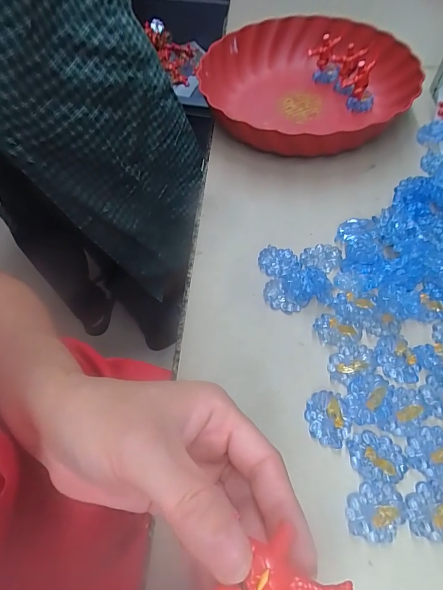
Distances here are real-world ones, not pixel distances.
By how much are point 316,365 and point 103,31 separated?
0.451 metres

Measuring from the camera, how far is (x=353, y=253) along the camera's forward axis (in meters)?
0.321

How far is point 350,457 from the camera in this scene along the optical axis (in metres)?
0.248

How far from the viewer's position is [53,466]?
6.57 inches

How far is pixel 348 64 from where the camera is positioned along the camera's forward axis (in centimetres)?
42.9

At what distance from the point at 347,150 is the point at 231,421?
0.334 metres

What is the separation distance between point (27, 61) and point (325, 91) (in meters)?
0.344

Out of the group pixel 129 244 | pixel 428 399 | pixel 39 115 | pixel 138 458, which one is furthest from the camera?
pixel 129 244

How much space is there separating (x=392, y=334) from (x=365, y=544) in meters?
0.146

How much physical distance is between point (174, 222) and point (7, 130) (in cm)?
34.8

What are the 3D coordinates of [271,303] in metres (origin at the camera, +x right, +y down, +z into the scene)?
(0.043, 0.008, 0.314)

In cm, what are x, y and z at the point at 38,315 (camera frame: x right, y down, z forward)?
(-14.0, 1.6, 27.8)

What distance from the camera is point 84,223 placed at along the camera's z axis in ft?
1.828

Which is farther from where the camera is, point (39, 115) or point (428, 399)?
point (39, 115)

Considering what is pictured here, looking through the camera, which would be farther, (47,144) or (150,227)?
(150,227)

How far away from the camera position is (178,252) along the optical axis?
0.761 metres

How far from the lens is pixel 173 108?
57.6cm

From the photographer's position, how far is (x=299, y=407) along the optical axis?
26.8 cm

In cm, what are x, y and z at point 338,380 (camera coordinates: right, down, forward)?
(8.9, 6.5, 27.5)

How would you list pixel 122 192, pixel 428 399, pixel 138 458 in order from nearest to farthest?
pixel 138 458 → pixel 428 399 → pixel 122 192

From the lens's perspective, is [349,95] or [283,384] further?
[349,95]

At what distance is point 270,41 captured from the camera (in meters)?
0.464

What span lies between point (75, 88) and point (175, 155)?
0.719 ft
